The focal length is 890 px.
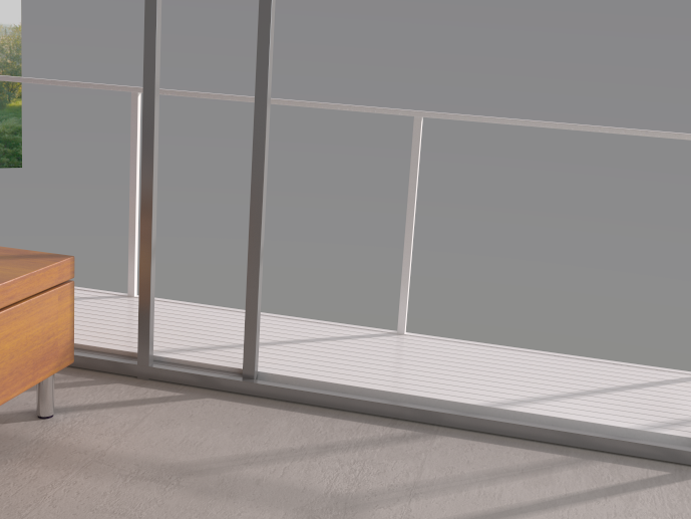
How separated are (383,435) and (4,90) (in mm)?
22008

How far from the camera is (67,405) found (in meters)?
3.26

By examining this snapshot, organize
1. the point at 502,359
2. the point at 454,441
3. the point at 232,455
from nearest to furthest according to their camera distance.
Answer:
the point at 232,455, the point at 454,441, the point at 502,359

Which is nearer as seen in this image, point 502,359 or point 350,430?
point 350,430

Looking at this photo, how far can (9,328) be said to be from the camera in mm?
2778

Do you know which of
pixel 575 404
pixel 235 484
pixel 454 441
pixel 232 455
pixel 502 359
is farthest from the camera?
pixel 502 359

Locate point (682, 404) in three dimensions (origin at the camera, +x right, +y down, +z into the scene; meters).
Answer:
(1.30, 0.56, 3.42)

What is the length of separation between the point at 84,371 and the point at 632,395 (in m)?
2.16

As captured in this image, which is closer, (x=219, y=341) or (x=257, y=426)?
(x=257, y=426)

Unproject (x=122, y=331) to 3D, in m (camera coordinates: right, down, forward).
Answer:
(-0.95, 0.31, 3.85)

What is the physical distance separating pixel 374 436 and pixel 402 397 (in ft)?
0.84

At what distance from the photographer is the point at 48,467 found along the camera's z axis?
2800mm

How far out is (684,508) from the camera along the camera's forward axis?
9.10 feet

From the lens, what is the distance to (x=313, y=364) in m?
3.60

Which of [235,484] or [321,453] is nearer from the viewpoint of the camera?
[235,484]

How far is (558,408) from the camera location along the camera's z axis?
130 inches

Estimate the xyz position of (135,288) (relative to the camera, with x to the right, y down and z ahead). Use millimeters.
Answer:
(-1016, 140, 4358)

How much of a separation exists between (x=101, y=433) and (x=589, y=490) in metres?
1.62

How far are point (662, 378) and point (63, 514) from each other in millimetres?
2403

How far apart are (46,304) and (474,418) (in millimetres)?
1531

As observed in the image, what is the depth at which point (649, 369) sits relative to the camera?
3.78m

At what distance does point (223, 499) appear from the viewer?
8.76 ft

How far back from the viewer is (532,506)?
8.96 ft
